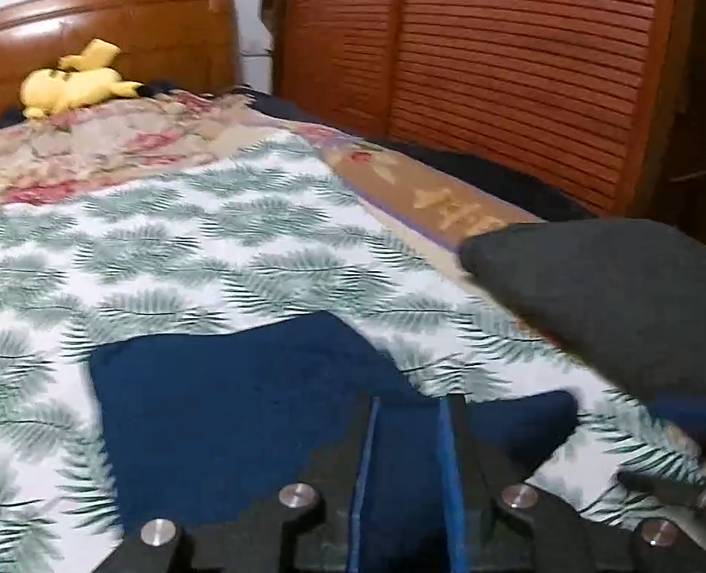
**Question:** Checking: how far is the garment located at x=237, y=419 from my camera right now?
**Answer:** 13in

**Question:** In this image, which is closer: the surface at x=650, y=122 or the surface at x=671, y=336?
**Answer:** the surface at x=671, y=336

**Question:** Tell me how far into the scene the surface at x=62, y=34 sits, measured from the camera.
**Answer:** 52in

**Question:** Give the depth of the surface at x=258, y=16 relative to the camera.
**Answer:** 72in

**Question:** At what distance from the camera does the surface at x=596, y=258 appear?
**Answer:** 17in

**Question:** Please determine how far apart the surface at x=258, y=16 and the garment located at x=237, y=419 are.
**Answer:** 80in

